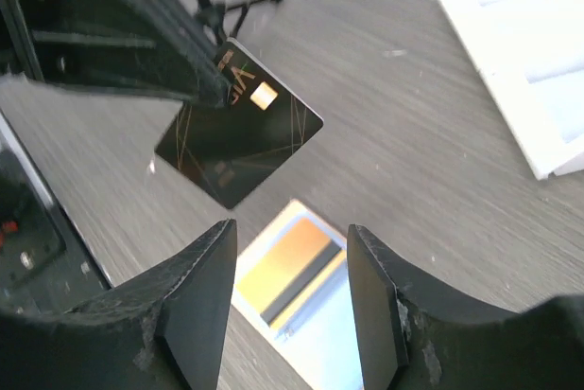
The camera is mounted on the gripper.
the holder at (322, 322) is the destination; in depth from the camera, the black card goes farther
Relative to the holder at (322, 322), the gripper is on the left.
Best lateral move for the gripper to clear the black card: right.
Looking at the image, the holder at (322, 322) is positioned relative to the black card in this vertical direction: down.
